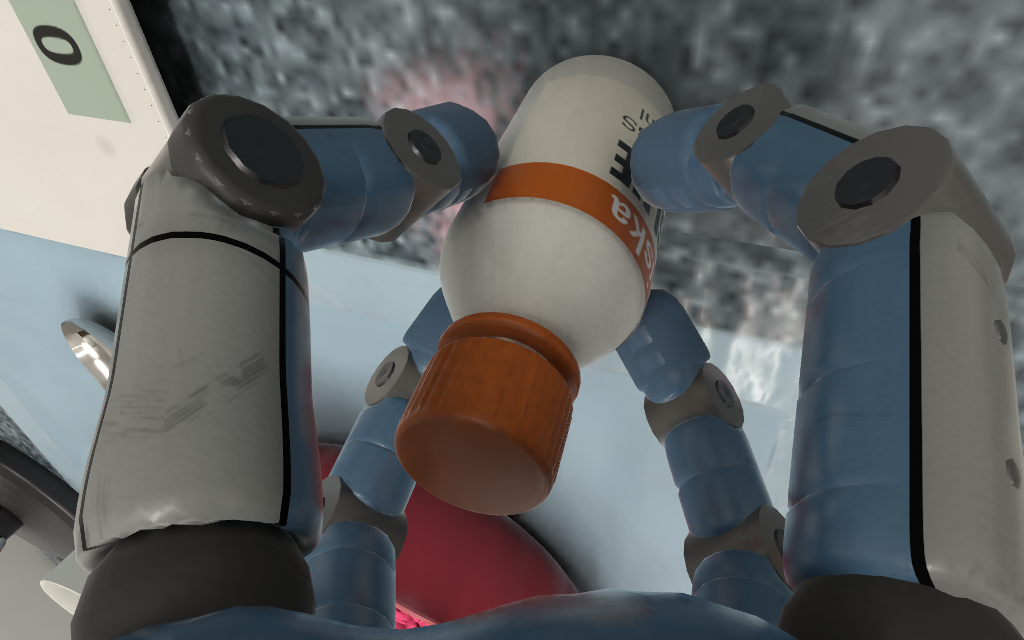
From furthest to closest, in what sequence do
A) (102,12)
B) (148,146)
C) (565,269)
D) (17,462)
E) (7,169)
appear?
(17,462) → (7,169) → (148,146) → (102,12) → (565,269)

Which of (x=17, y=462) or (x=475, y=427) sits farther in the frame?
(x=17, y=462)

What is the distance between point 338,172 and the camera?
0.08 metres

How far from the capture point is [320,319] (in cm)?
24.8

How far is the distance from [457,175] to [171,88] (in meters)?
0.15

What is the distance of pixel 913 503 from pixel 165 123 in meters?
0.20

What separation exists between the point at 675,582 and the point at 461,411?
22.9cm

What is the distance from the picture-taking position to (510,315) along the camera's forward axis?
3.70 inches

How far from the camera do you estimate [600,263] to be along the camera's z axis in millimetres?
102

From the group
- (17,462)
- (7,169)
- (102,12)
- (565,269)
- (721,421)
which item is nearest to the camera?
(565,269)

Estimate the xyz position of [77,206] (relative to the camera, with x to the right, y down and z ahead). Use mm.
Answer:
(-144, -38, 226)

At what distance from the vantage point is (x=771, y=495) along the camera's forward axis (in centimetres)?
22.0

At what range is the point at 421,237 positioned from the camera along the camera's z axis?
0.20m

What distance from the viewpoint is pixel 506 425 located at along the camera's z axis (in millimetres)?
82

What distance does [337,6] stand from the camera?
16.3 cm

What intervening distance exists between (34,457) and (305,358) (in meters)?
0.55

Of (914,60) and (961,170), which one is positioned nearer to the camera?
(961,170)

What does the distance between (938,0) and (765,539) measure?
9.8 cm

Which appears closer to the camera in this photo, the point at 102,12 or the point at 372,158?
the point at 372,158

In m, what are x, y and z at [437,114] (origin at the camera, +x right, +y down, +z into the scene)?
(-0.011, -0.030, 0.100)

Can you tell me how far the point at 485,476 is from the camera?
3.49 inches

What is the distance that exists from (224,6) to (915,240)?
0.18 metres

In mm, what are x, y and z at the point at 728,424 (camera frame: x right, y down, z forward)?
(39, 19, 123)
